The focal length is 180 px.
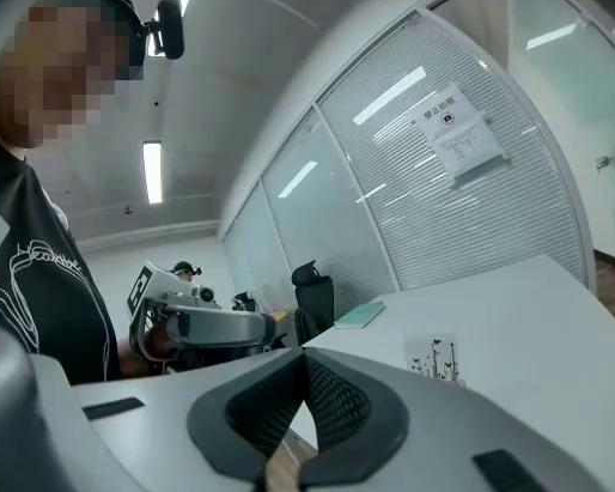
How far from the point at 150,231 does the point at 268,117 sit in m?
3.111

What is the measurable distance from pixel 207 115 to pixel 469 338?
352.7cm

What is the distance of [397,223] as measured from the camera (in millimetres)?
1084

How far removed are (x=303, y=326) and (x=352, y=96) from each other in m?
1.784

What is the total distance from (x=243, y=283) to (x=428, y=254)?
315.7 cm

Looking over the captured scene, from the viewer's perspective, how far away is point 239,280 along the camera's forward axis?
3.456 m

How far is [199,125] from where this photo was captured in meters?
2.328

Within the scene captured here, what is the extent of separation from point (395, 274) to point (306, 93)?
1767 millimetres

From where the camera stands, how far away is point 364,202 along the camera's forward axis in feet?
4.086

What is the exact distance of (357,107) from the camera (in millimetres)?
1141

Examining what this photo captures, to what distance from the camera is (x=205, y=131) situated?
97.46 inches

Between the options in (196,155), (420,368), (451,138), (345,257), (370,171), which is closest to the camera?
(420,368)

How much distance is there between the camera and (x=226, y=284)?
12.345 ft

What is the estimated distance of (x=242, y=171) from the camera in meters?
2.623

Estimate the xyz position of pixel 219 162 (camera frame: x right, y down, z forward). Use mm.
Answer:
(-1699, -1652, 3189)

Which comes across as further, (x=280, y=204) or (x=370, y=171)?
(x=280, y=204)

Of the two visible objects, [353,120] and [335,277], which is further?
[335,277]

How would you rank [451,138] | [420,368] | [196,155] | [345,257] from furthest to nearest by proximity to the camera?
1. [196,155]
2. [345,257]
3. [451,138]
4. [420,368]

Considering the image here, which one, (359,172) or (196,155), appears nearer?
(359,172)

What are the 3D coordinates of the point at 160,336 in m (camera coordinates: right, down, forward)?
(-0.153, 0.091, 0.143)

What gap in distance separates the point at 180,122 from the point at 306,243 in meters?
2.676

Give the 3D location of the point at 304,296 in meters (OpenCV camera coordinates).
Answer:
(-0.027, 0.437, 1.523)

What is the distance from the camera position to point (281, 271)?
2201mm
